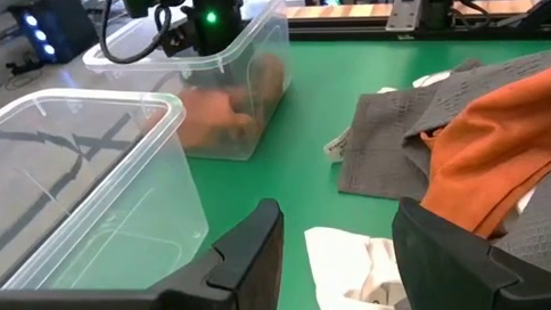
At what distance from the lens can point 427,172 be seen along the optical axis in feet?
1.172

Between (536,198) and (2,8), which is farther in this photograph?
(2,8)

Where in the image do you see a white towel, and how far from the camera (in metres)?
(359, 288), 0.266 metres

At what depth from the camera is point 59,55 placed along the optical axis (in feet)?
10.999

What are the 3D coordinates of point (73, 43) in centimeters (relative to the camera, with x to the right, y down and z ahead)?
(-177.1, -97.9, 336.2)

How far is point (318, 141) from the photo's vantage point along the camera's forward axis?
484mm

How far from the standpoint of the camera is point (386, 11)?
727 millimetres

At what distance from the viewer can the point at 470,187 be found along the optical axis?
0.796 feet

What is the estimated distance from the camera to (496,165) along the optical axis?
0.239 metres

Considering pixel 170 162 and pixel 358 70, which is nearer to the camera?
pixel 170 162

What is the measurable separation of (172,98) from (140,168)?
0.259 feet

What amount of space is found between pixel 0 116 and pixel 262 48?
27.6 centimetres

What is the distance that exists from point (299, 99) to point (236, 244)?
50.8cm

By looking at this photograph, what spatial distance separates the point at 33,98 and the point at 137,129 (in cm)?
10.2

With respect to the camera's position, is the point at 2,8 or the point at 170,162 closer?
the point at 170,162

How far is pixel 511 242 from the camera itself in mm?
202

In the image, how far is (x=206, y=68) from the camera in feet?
1.239

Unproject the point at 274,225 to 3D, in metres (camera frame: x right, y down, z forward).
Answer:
(0.000, 0.016, 0.087)
